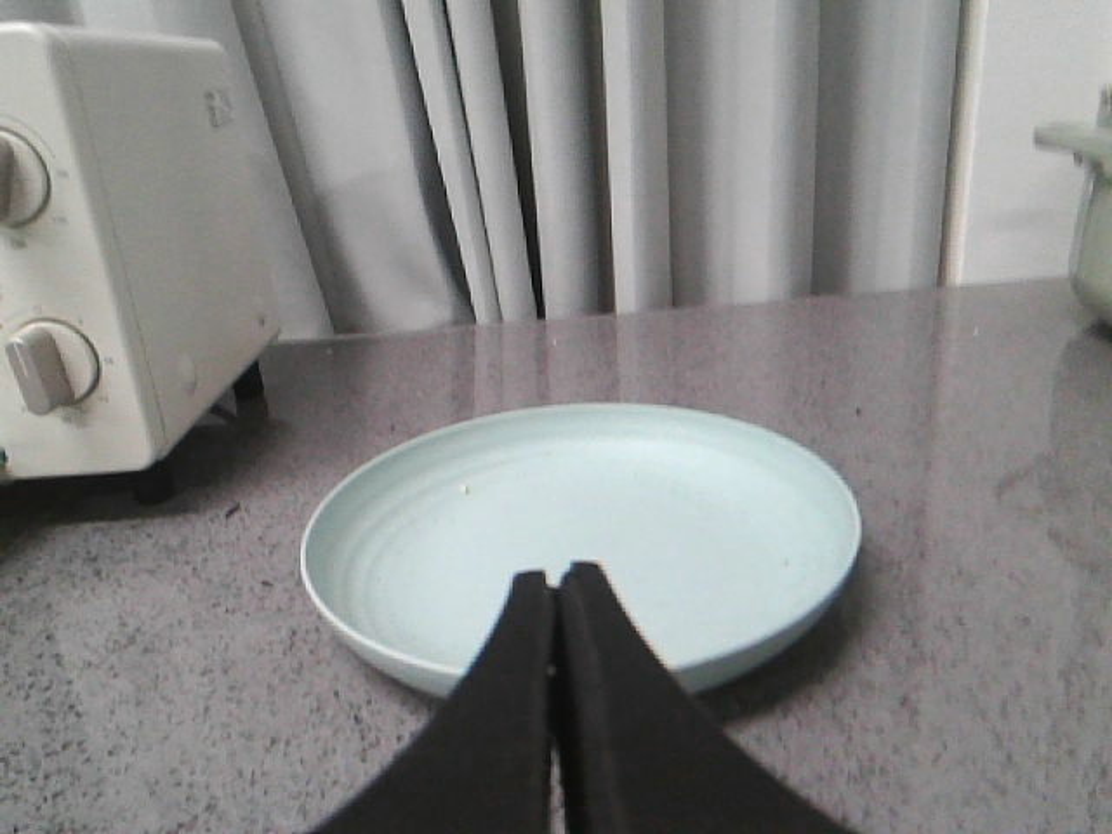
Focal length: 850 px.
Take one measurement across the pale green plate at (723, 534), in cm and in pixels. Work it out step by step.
Actual size ~ 18.9 cm
Edges: (302, 554), (858, 542)
Apparent size = sqrt((858 - 302)**2 + (554 - 542)**2) = 556 px
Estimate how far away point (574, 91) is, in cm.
62.8
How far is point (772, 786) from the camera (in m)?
0.066
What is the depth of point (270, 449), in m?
0.458
